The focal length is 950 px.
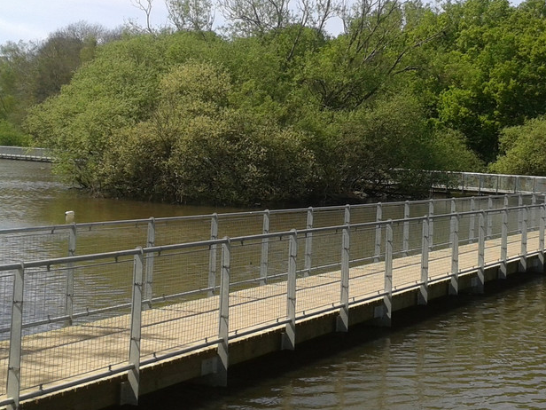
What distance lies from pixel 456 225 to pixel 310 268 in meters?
4.57

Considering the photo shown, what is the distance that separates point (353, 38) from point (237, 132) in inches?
523

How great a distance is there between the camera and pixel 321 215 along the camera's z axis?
88.2 feet

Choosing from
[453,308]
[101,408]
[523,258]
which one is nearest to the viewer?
[101,408]

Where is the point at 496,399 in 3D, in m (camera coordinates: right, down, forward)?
(2.61, 2.27, 11.11)

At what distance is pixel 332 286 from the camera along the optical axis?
14632mm

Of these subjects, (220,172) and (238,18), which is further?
(238,18)

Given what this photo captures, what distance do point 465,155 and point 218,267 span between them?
41554 millimetres

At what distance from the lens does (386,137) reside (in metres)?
44.6

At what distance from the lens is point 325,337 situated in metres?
13.9

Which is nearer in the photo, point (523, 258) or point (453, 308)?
point (453, 308)

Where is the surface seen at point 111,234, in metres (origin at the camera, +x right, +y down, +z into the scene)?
(-2.51, 0.46, 14.94)

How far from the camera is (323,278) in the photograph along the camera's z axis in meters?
14.2

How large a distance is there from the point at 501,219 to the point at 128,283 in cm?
1279

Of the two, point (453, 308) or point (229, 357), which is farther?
point (453, 308)

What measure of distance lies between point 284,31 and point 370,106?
6.42m

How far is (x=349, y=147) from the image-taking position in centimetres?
4400

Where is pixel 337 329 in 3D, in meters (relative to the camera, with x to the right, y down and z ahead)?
(0.92, 1.77, 13.62)

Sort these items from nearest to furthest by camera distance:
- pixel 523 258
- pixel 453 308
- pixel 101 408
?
pixel 101 408, pixel 453 308, pixel 523 258

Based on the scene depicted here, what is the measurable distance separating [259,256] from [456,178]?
36384 millimetres

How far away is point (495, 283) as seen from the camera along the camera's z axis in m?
19.8

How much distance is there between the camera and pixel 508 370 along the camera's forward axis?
1259cm

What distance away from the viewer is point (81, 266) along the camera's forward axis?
9.27 metres
